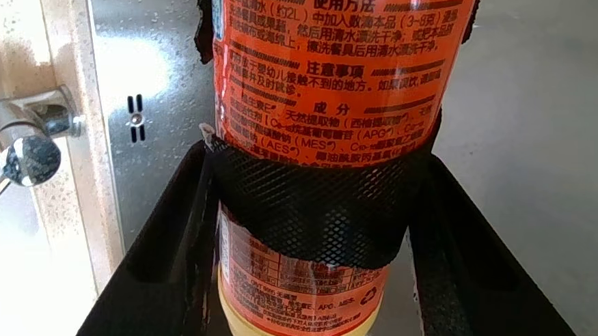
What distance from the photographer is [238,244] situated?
118 mm

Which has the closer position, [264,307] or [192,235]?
[192,235]

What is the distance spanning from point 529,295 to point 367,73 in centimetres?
5.2

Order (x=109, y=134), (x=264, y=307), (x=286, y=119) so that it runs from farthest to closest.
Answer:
(x=109, y=134) > (x=264, y=307) > (x=286, y=119)

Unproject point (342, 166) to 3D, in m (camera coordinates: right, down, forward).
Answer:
(0.009, 0.000, 0.096)

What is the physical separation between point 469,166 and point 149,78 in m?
0.287

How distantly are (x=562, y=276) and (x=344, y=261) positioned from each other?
0.288 meters

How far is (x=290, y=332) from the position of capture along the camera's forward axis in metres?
0.125

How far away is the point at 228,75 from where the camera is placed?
96 mm

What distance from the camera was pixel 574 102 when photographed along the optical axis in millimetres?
294

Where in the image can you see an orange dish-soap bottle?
[333, 59]

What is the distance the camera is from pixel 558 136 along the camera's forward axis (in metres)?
0.306

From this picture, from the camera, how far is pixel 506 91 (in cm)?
32.6

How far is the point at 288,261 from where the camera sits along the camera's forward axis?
0.365ft

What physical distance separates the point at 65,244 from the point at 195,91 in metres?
0.272

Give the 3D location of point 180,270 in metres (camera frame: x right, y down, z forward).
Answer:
(-0.024, 0.021, 0.089)

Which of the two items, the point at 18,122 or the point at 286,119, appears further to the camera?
the point at 18,122

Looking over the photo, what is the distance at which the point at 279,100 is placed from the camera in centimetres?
9.0
